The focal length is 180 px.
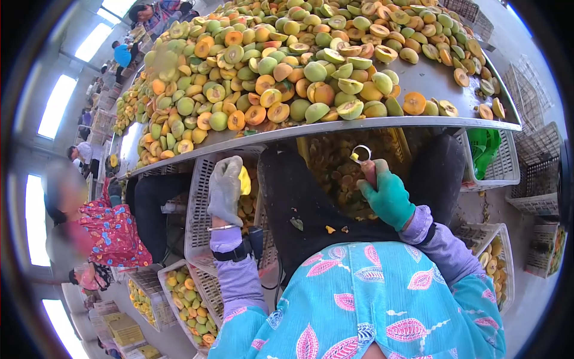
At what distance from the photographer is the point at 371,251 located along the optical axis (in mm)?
252

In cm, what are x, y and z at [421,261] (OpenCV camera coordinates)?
(20.2, 11.9, 21.9)

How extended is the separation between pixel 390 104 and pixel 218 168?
40.0 centimetres

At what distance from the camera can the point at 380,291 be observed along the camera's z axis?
18.5cm

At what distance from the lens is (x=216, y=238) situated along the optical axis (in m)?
0.307

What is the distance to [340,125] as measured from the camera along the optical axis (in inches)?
14.55

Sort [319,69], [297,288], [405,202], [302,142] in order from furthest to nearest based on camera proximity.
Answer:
[302,142], [319,69], [405,202], [297,288]

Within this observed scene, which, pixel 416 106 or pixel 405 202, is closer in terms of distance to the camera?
pixel 405 202

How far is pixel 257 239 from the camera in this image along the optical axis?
35.8cm

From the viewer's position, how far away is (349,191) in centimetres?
54.0

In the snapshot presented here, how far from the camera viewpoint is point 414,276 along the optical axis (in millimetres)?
192

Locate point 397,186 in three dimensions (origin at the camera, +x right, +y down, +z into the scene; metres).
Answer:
(0.179, 0.003, 0.277)

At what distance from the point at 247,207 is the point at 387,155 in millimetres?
591

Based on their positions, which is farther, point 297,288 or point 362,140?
point 362,140

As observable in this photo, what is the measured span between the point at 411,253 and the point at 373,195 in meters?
0.122

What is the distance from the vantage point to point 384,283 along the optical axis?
0.636ft

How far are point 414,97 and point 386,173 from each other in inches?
9.12

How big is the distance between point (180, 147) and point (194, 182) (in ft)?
0.647

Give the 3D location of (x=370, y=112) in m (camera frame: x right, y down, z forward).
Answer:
(0.170, -0.160, 0.354)

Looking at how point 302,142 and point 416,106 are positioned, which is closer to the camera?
point 416,106

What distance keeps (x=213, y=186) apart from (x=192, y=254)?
541 millimetres

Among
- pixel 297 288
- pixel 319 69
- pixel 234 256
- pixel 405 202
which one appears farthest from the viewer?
pixel 319 69

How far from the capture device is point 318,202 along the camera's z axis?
0.438m
